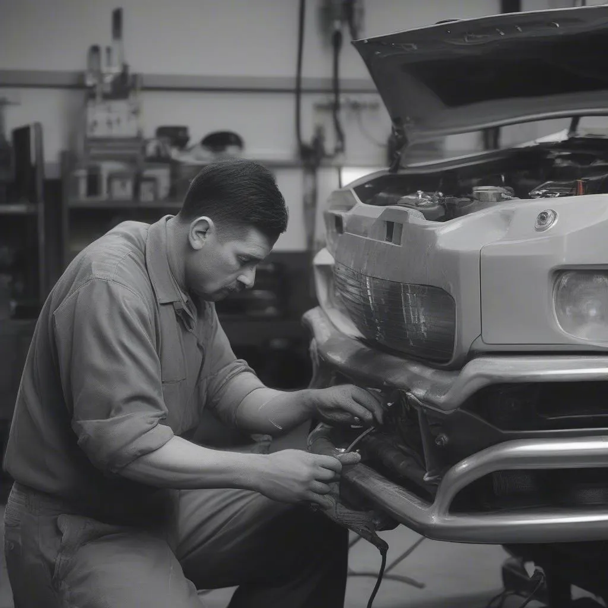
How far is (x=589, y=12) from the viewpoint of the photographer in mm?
1712

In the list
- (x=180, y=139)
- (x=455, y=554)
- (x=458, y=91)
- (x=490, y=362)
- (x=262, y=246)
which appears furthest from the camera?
(x=180, y=139)

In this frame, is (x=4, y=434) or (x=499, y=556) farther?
(x=4, y=434)

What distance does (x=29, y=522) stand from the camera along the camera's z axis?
5.82 feet

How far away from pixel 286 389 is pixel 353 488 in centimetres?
280

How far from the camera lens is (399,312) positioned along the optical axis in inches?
69.6

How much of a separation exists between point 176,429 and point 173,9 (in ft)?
13.6

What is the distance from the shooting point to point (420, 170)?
8.03 feet

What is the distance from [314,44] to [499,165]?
11.3 ft

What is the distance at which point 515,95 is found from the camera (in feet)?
7.18

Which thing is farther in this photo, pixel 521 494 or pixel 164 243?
pixel 164 243

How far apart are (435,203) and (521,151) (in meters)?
0.60

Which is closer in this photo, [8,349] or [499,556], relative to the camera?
[499,556]

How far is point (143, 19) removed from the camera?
5352mm

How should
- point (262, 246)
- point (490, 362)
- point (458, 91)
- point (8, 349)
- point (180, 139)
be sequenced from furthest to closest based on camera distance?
point (180, 139), point (8, 349), point (458, 91), point (262, 246), point (490, 362)

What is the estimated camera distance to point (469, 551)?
3143 mm

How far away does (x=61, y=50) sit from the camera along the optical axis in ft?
17.3

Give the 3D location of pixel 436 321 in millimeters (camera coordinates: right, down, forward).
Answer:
(268, 35, 1627)

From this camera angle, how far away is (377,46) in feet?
6.90

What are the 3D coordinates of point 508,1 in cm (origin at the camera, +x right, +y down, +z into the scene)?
(148, -219, 582)

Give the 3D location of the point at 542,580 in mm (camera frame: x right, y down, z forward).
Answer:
(685, 794, 2312)

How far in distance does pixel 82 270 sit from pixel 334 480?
27.3 inches

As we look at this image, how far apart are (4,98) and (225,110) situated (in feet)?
4.61
